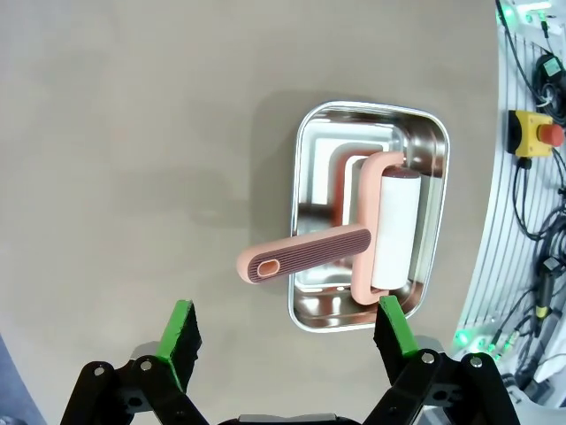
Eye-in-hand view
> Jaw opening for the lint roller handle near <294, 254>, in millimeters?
Approx. 24 mm.
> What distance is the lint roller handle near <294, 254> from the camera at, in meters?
Approx. 0.208 m.
